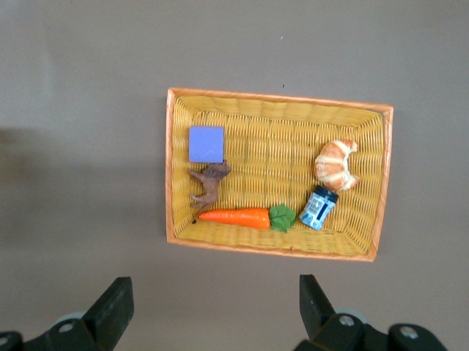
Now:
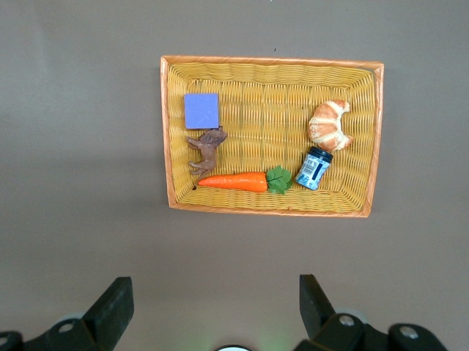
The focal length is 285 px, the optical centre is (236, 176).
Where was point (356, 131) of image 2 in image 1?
[363, 172]
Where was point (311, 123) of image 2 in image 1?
[317, 161]
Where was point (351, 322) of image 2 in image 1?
on the gripper
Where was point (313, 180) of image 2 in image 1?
[317, 220]
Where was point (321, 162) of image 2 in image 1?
[326, 202]
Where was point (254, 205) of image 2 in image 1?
[255, 242]
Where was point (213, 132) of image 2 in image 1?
[217, 166]
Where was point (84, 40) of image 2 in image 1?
[92, 67]
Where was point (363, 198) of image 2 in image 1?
[368, 241]
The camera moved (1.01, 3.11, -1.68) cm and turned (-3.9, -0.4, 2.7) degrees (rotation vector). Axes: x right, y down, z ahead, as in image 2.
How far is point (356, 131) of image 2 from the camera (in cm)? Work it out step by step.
In image 1: (363, 172)
Lens distortion: small
Corrected for the turn = (363, 172) rotated by (3.9, 0.4, -2.7) degrees = (365, 146)
Parallax in y = 146 − 131 = 15 px
Pixels from centre = 146 − 176 = -30 px
Depth = (focal length × move down − pixels from centre × move ahead) / parallax = (285 × 3.11 − (-30) × (-1.68)) / 15 = (886.35 − 50.4) / 15 = 835.95 / 15 = 55.7 cm
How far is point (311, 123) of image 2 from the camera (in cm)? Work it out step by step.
In image 1: (317, 161)
Lens distortion: small
Corrected for the turn = (317, 161) rotated by (3.9, 0.4, -2.7) degrees = (318, 138)
Parallax in y = 138 − 123 = 15 px
Pixels from centre = 138 − 176 = -38 px
Depth = (focal length × move down − pixels from centre × move ahead) / parallax = (285 × 3.11 − (-38) × (-1.68)) / 15 = (886.35 − 63.84) / 15 = 822.51 / 15 = 54.8 cm
